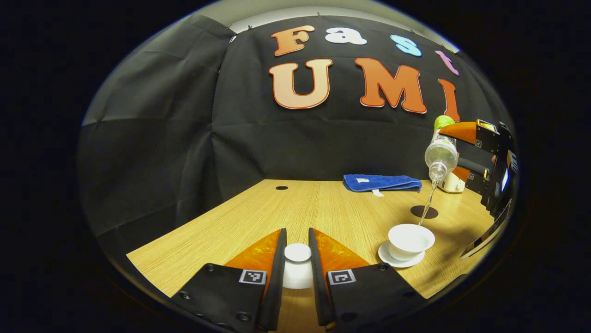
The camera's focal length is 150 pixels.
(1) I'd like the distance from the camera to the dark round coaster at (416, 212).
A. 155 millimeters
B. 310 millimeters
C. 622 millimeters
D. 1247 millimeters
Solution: B. 310 millimeters
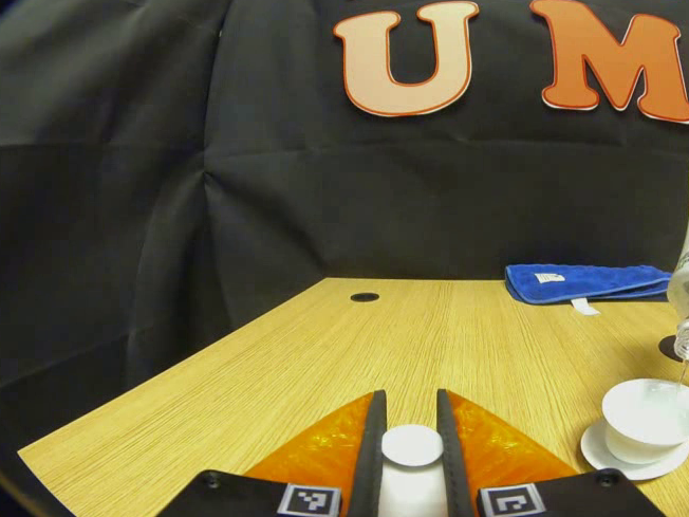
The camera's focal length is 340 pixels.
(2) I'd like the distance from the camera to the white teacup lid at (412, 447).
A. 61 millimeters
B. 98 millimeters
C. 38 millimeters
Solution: B. 98 millimeters
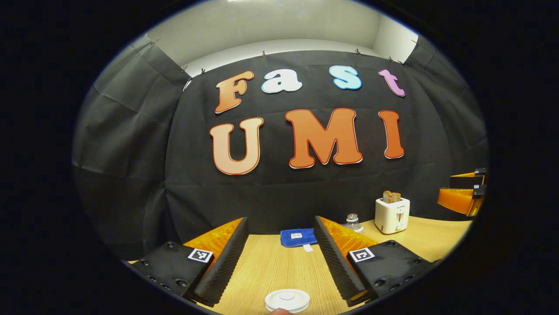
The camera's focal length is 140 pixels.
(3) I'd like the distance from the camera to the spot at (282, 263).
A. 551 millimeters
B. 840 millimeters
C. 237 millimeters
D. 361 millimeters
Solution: D. 361 millimeters
